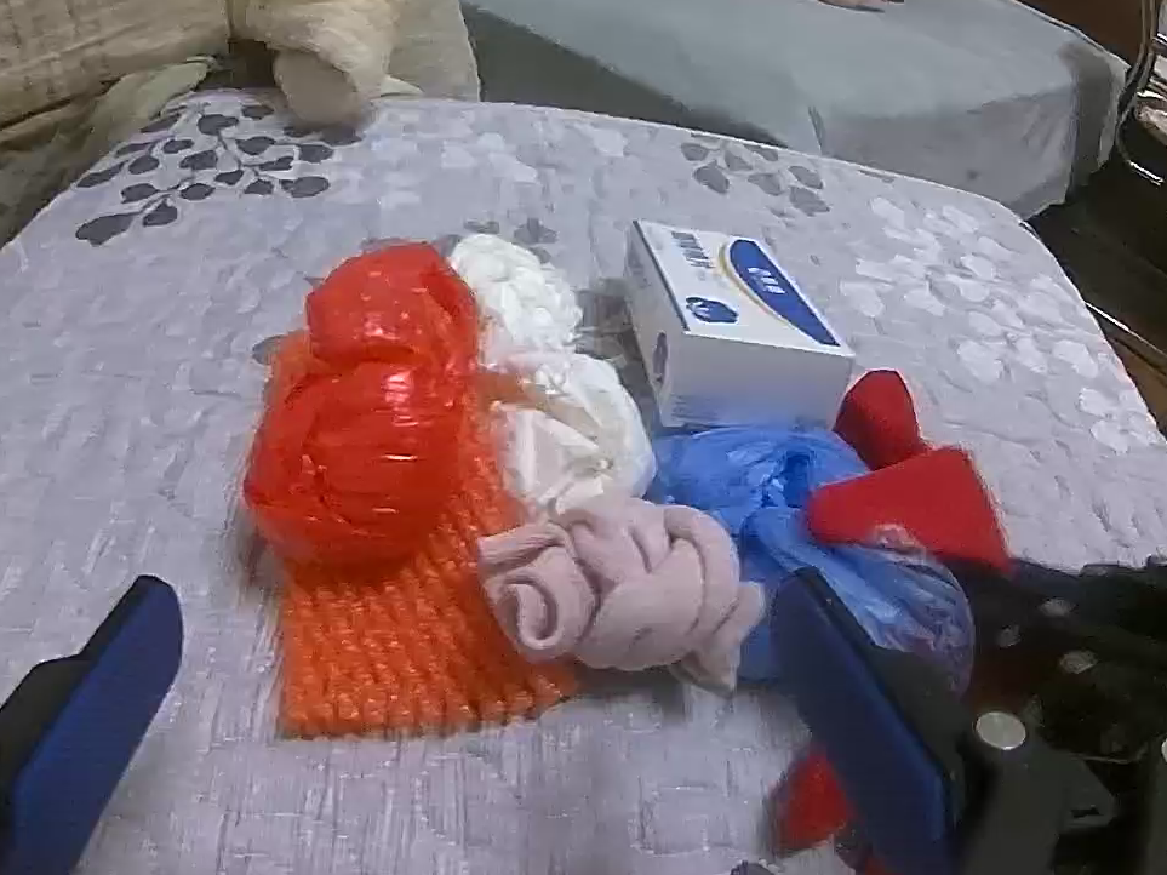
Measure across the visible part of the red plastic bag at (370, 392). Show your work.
Real size ~ 8.3 cm
Edge pixels: (331, 565), (405, 245)
Apparent size = sqrt((405 - 331)**2 + (565 - 245)**2) = 328 px
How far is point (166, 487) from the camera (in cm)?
21.3
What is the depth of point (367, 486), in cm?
16.5
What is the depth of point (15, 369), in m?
0.246
